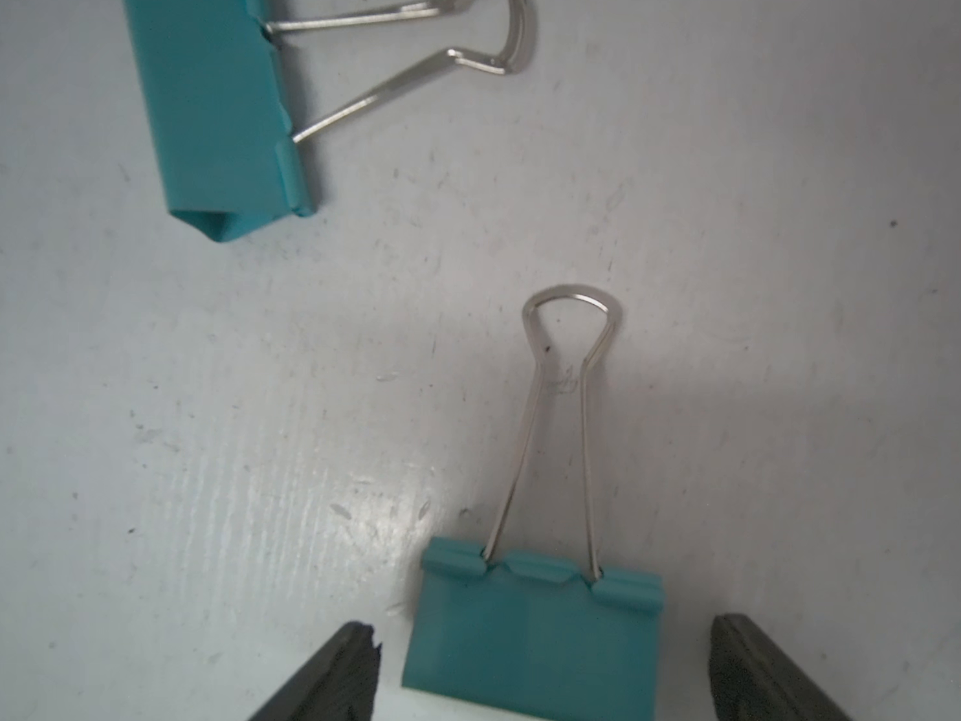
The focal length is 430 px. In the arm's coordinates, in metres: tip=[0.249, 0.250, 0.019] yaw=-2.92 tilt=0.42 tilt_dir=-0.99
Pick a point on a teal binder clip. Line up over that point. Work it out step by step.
Teal binder clip: at (534, 647)
Going straight down, the gripper lands at: (527, 634)
Offset right in the image ≈ 0.001 m
Offset up in the image ≈ 0.002 m
Image right, in the arm's axes = (cos(yaw), sin(yaw)) = (cos(-2.92), sin(-2.92)) = (-0.976, -0.220)
Image up, in the arm's axes = (-sin(yaw), cos(yaw)) = (0.220, -0.976)
Move = offset right * image right + offset up * image up = 0.001 * (-0.976, -0.220) + 0.002 * (0.220, -0.976) = (-0.001, -0.002) m
Target = tip + move = (0.249, 0.250) + (-0.001, -0.002) = (0.248, 0.248) m
Length of the move = sqrt((-0.001)^2 + (-0.002)^2) = 0.002 m
Lined up before moving (within 0.02 m)? 0.002 < 0.02, so yes
